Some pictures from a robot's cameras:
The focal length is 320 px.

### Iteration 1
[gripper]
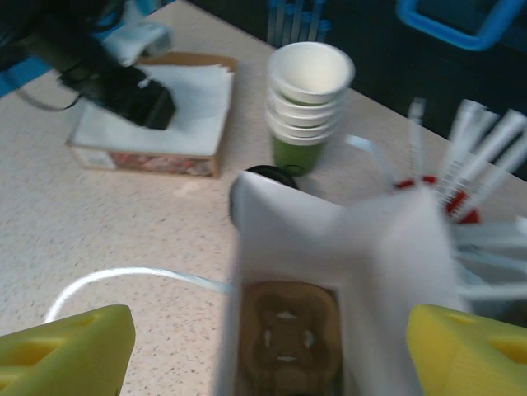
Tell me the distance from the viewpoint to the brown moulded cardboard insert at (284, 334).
37.5 cm
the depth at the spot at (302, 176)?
47.8 cm

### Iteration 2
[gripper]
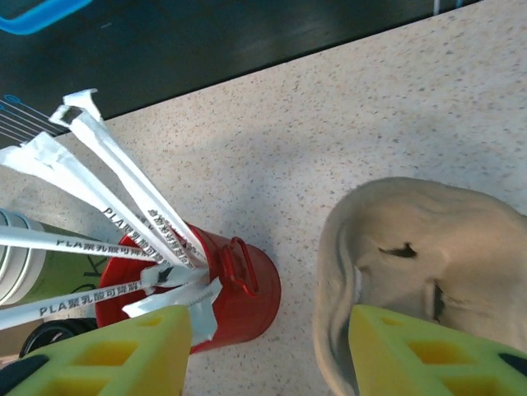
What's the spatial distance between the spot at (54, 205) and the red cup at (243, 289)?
37.9 cm
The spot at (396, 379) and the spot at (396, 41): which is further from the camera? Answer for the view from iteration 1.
The spot at (396, 41)

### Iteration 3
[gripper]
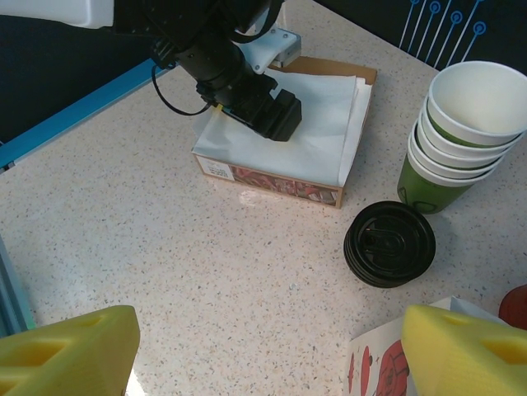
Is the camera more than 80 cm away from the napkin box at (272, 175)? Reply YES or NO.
NO
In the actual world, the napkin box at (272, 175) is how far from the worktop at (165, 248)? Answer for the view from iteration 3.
17.6 cm

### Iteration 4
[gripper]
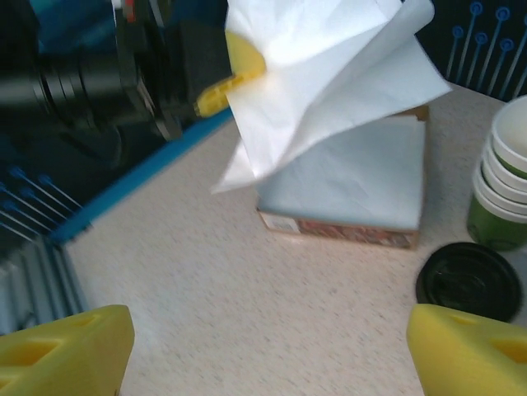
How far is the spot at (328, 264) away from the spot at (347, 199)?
9.6 cm
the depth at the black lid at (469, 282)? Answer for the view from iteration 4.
33.8 cm
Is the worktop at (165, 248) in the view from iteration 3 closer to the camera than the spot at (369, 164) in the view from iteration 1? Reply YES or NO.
YES
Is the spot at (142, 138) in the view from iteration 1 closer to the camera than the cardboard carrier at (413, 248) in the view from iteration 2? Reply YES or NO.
NO
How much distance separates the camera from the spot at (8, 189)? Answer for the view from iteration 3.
51.7 cm
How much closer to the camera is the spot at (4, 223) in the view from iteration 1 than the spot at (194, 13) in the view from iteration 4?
15.1 cm
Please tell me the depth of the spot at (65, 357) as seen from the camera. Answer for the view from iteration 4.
6.5 cm
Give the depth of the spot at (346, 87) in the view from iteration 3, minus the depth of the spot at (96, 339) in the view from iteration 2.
42.3 cm
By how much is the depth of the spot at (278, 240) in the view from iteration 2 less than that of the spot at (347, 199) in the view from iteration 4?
15.3 cm
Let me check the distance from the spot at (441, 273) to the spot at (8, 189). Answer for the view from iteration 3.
64.9 cm
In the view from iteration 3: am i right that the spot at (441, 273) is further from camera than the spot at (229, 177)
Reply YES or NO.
NO
